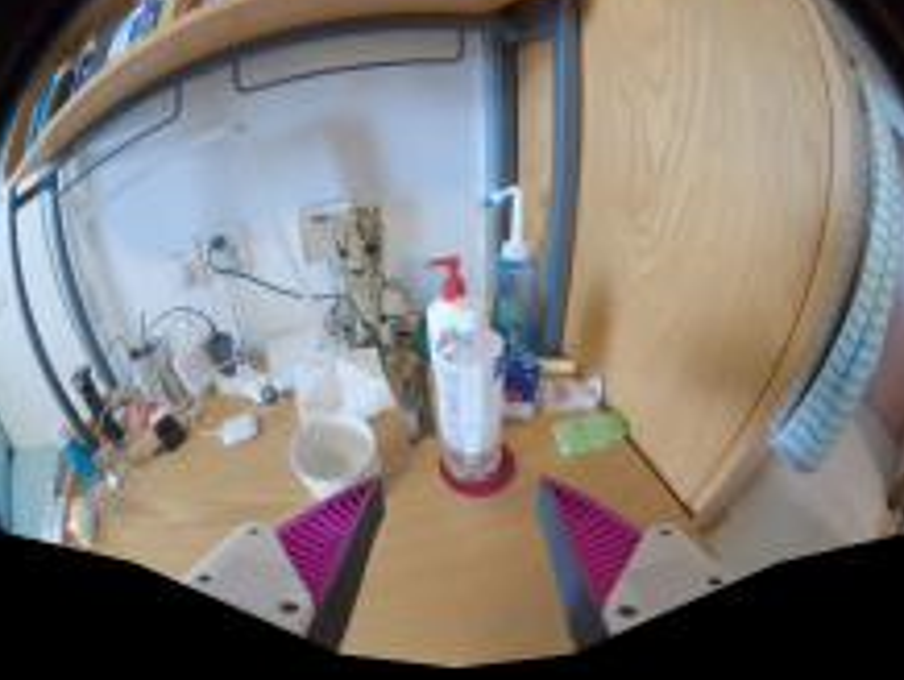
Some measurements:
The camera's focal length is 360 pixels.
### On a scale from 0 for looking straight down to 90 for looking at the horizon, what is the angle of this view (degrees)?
54

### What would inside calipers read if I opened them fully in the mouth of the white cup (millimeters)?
83

